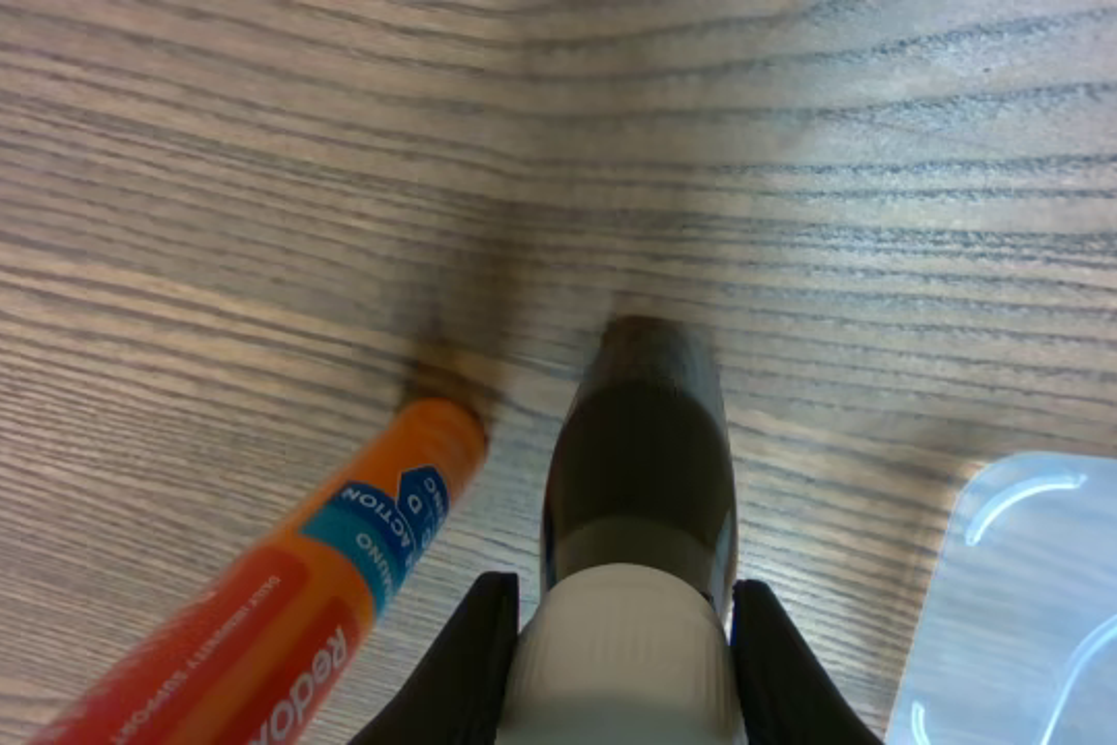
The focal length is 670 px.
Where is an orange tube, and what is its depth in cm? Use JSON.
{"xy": [228, 679], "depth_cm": 9.3}
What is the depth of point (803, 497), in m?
0.180
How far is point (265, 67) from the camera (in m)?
0.162
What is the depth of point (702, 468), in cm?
11.4
